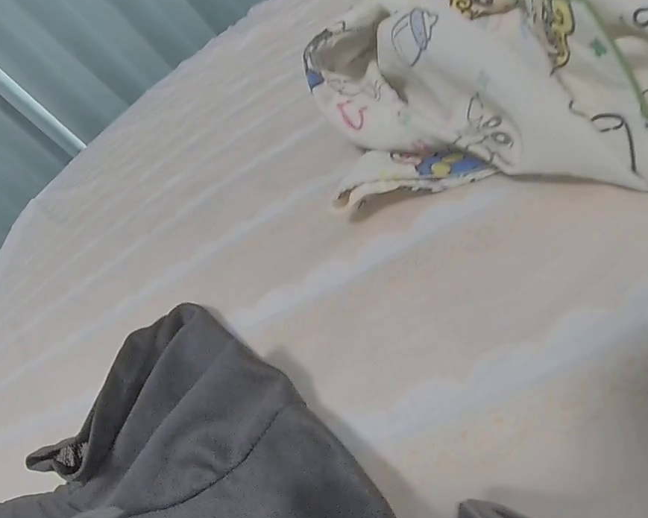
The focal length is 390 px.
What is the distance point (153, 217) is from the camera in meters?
0.354

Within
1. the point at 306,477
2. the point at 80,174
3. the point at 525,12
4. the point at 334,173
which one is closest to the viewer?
the point at 306,477

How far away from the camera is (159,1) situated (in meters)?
1.055

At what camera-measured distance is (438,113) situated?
0.591ft

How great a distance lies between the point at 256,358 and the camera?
0.167 m

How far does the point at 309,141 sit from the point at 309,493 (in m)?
0.235

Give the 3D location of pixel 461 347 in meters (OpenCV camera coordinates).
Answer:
(0.050, 0.031, 0.133)

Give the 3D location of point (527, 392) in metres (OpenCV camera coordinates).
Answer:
(0.066, 0.041, 0.113)

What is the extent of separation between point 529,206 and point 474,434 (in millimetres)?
96

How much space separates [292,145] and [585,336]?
236 mm

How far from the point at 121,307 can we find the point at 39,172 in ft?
4.836

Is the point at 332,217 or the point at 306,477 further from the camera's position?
the point at 332,217

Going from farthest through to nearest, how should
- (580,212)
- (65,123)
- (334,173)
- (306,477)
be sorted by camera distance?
(65,123)
(334,173)
(580,212)
(306,477)

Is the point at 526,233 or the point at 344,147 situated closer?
the point at 526,233

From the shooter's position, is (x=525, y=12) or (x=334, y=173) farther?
(x=334, y=173)

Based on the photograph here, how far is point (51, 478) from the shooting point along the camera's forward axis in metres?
0.198

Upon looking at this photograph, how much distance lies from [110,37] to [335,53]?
128.2 cm

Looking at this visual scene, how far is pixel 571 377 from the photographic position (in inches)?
4.27

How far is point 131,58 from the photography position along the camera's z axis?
45.36 inches

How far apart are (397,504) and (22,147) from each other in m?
1.715

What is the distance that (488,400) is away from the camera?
0.117 metres

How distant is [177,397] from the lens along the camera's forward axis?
0.171 metres

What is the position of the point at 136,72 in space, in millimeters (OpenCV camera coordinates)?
(-623, -659, 1187)
